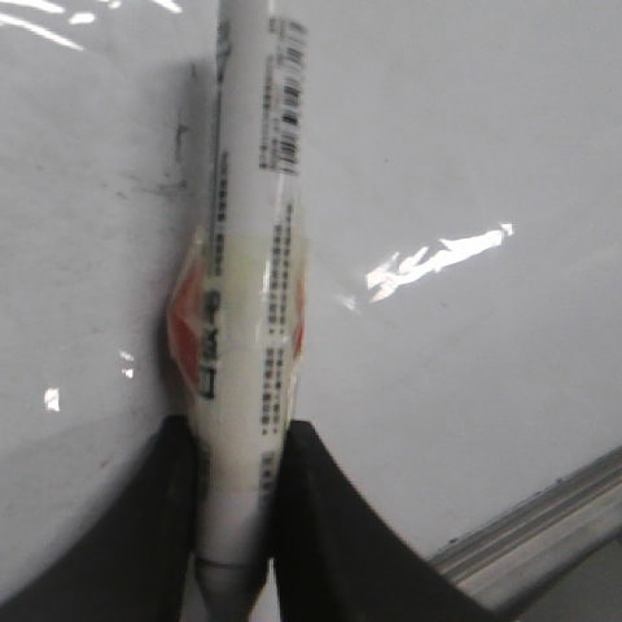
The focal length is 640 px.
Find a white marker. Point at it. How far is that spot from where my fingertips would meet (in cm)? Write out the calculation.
Where the fingertips would meet: at (236, 466), depth ~ 11.6 cm
White marker: at (236, 305), depth ~ 9.5 cm
Forward = object depth - fingertip depth = 9.5 - 11.6 = -2.1 cm
Right of the fingertips ~ 0.0 cm
Down from the fingertips ~ -3.0 cm
Straight-line distance = sqrt(forward**2 + right**2 + down**2) = sqrt((-2.1)**2 + 0.0**2 + (-3.0)**2) = 3.7 cm
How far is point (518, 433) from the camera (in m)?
0.169
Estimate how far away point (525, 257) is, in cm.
17.2
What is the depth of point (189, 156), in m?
0.133
